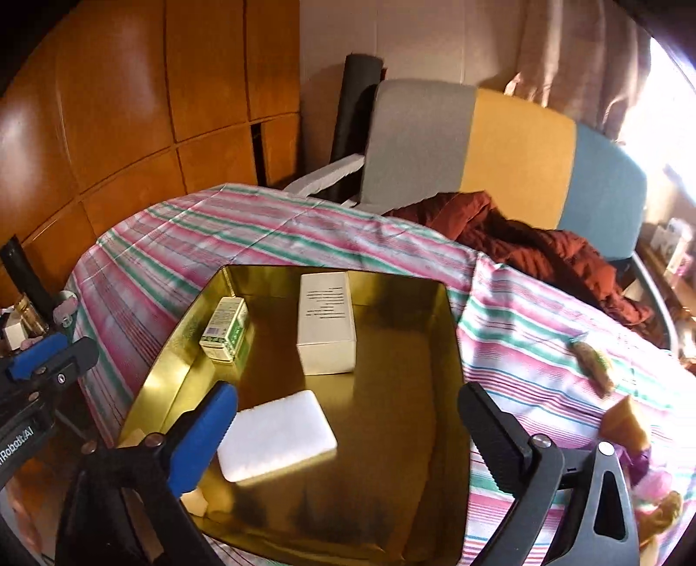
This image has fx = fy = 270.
Q1. If the arm drove the camera straight at either of the chair at x=513, y=148 or the flat white block at x=276, y=436 at the same speed, which would leave less time to stop before impact?
A. the chair
B. the flat white block
A1. B

Q2. Between the rust jacket at x=535, y=253 and the image centre, which has the smaller pixel x-coordinate, the centre or the object?
A. the centre
B. the object
A2. A

Q3. To reach the rust jacket at x=535, y=253 from the image centre, should the gripper move towards or away from the image's right edge?
A. away from
B. towards
A3. B

Q4. If a torch held at the camera lights two identical objects, which ends up lit more strongly, the flat white block at x=276, y=436 or the rust jacket at x=535, y=253?
A. the rust jacket
B. the flat white block
A4. B

Q5. Would turning the camera left swing it toward or away from the chair at x=513, y=148?
A. toward
B. away from
A5. B

